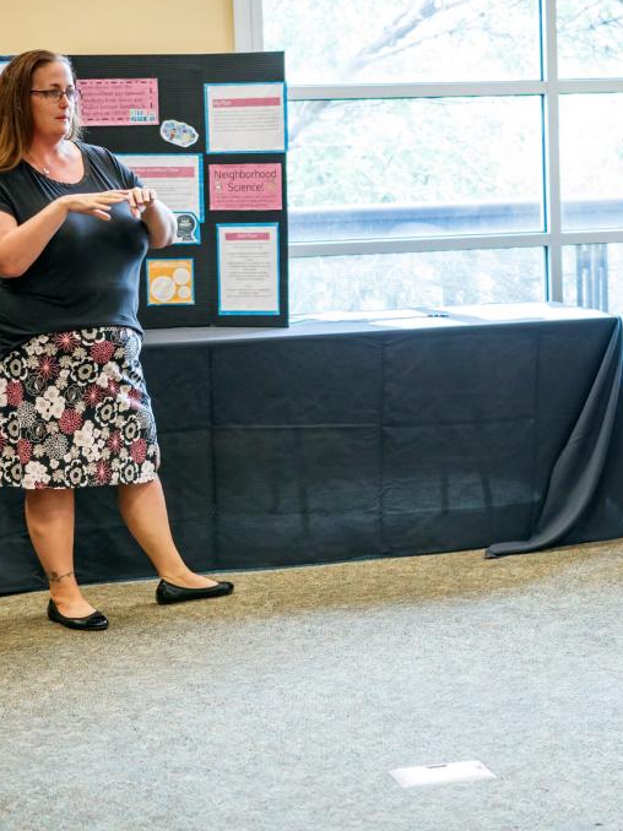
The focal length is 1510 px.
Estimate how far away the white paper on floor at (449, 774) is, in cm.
283.6
